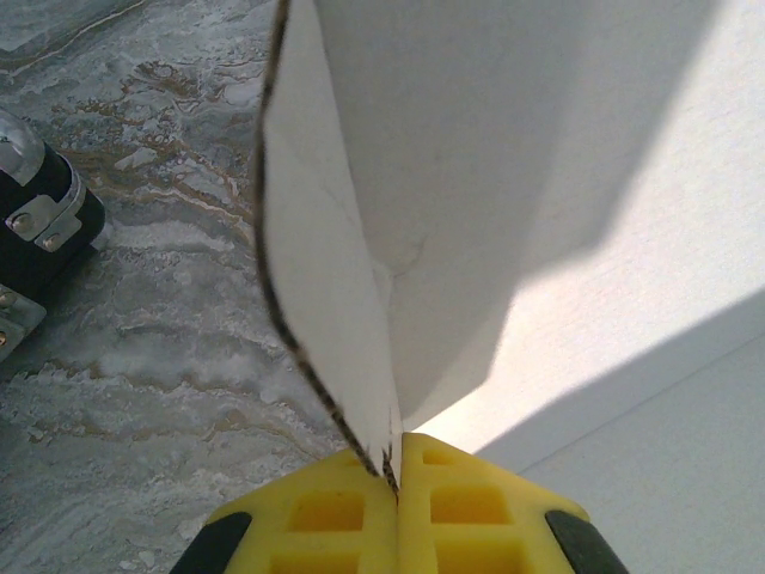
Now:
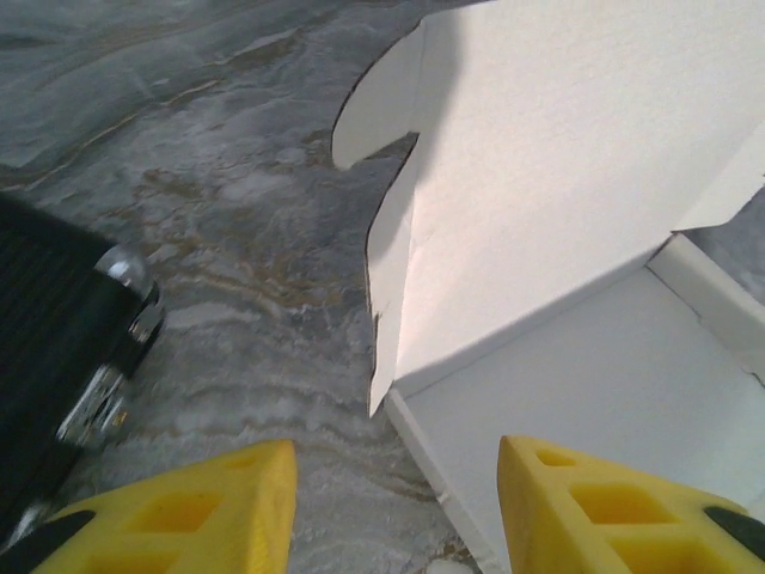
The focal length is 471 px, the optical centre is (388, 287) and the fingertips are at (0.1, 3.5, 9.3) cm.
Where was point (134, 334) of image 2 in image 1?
[17, 230]
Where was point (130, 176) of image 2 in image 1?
[124, 68]
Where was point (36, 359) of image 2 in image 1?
out of view
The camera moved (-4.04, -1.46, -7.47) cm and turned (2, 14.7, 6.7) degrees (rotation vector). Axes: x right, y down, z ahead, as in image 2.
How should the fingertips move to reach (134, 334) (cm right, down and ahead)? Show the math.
In image 1: (17, 230)
Lens distortion: small
Corrected for the turn = (17, 230) rotated by (-2, -14.7, -6.7) degrees = (-239, 297)
Shift in x = -239 - 134 = -373 px
Pixels from centre = -239 - 388 = -627 px
Depth = (focal length * move right - pixels from centre * move ahead) / shift = (471 * (-4.04) - (-627) * (-7.47)) / (-373) = (-1902.84 - 4683.69) / (-373) = -6586.53 / (-373) = 17.7 cm
Right of the camera = (x - centre x) * depth / focal length = (134 - 388) * 17.7 / 471 = -9.5 cm
Down from the camera = (y - centre y) * depth / focal length = (334 - 287) * 17.7 / 471 = 1.8 cm
Offset = (right, down, depth) - fingertips = (-9.5, 1.8, 17.7) - (0.1, 3.5, 9.3) = (-9.6, -1.7, 8.4) cm
Between the fingers? no
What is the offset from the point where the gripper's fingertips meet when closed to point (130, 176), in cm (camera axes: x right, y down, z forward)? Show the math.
In image 1: (124, 68)
Lens distortion: small
Corrected for the turn = (124, 68) rotated by (-2, -14.7, -6.7) degrees = (-90, 89)
Shift in x = -90 - 130 = -220 px
Pixels from centre = -90 - 388 = -478 px
Depth = (focal length * move right - pixels from centre * move ahead) / shift = (471 * (-4.04) - (-478) * (-7.47)) / (-220) = (-1902.84 - 3570.66) / (-220) = -5473.5 / (-220) = 24.9 cm
Right of the camera: about -13.8 cm
Down from the camera: about -6.0 cm
Offset = (right, down, depth) - fingertips = (-13.8, -6.0, 24.9) - (0.1, 3.5, 9.3) = (-13.9, -9.5, 15.6) cm
Between the fingers? no
